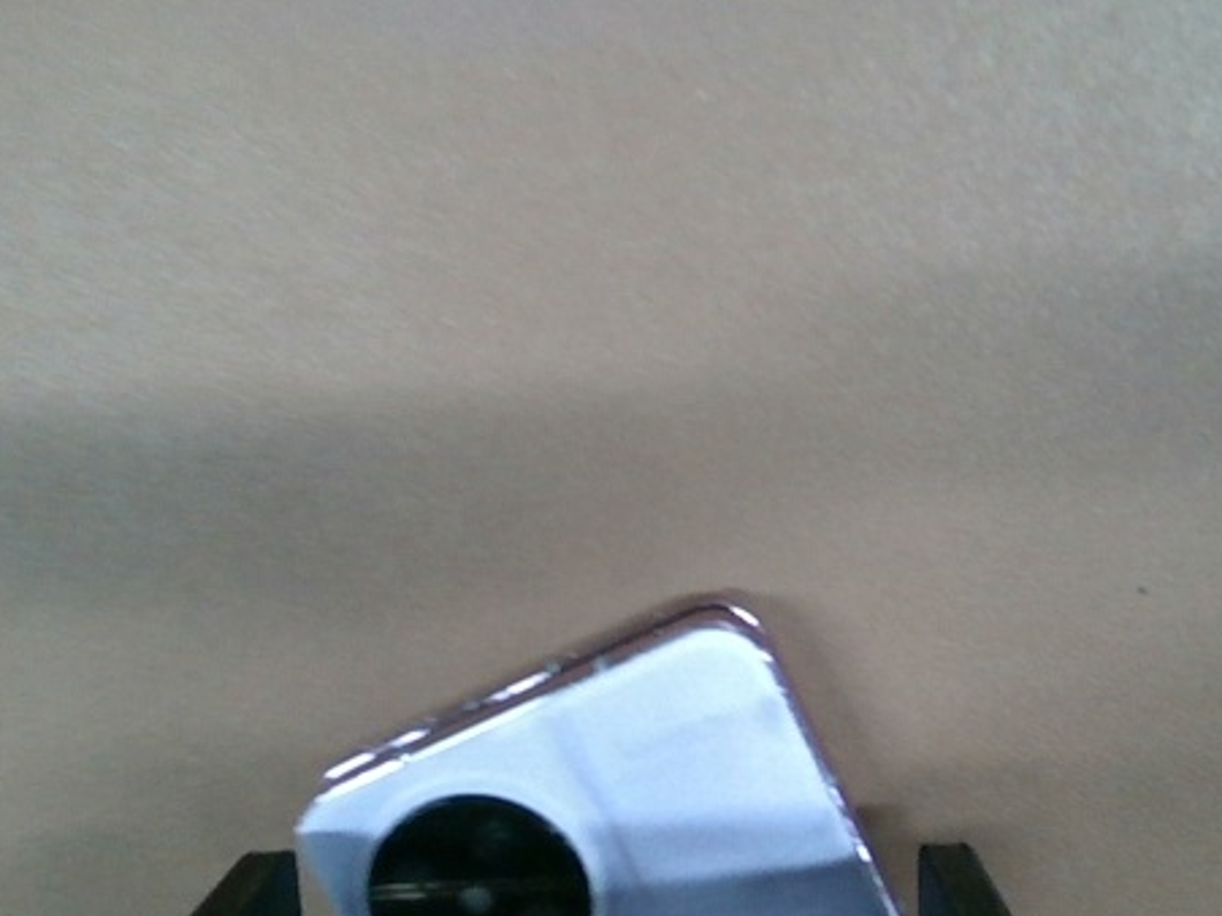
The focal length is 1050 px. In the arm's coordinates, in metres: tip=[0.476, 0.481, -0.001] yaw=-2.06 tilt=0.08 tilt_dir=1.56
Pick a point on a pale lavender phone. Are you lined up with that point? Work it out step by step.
Pale lavender phone: pixel (676, 819)
Spot straight below the gripper: (612, 865)
Offset right in the picture ≈ 0.011 m
Offset up in the picture ≈ 0.015 m
Picture right, in the arm's axes = (cos(yaw), sin(yaw)) = (cos(-2.06), sin(-2.06)) = (-0.470, -0.883)
Picture up, in the arm's axes = (-sin(yaw), cos(yaw)) = (0.883, -0.470)
Move = offset right × picture right + offset up × picture up = 0.011 × (-0.470, -0.883) + 0.015 × (0.883, -0.470) = (0.008, -0.017) m
New position = tip + move = (0.476, 0.481) + (0.008, -0.017) = (0.484, 0.464) m
Distance to move = √(0.008² + (-0.017)²) = 0.019 m
Lined up (within 0.02 m)? 0.019 < 0.02, so yes
